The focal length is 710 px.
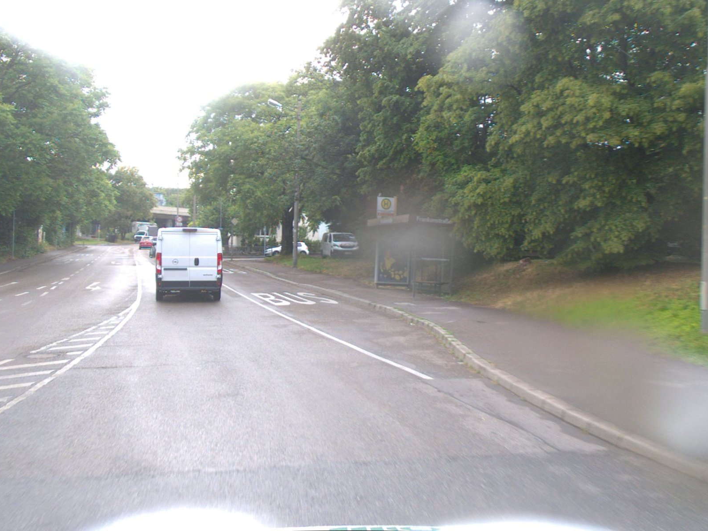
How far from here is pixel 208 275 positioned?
21514mm

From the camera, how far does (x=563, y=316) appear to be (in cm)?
1630

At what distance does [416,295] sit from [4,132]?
80.7ft

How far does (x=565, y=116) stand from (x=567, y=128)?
0.93ft

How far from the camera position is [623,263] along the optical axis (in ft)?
61.1

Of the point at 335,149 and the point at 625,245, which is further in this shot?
the point at 335,149

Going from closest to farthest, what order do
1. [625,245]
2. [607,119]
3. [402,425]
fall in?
[402,425] < [607,119] < [625,245]

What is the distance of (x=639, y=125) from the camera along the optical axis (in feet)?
53.9

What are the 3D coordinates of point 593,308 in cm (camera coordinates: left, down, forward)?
(-539, 92, 1615)

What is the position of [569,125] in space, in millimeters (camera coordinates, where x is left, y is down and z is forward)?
(-5106, -3154, 16973)

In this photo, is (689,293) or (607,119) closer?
(689,293)

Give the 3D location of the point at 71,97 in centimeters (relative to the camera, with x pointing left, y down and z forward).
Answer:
(1371, -778, 3449)

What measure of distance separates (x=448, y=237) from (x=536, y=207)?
22.7 ft

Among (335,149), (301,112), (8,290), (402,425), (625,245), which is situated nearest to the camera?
(402,425)

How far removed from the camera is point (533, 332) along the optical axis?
14.0m

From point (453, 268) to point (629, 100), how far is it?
9.10m

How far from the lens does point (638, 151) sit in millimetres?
19034

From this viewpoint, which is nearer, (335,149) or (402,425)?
(402,425)

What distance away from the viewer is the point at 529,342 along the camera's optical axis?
487 inches

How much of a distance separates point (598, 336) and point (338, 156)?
87.9 feet

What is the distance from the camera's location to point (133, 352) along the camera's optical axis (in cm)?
1176

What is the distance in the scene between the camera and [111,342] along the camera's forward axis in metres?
13.0

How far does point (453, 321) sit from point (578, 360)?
5.91 metres
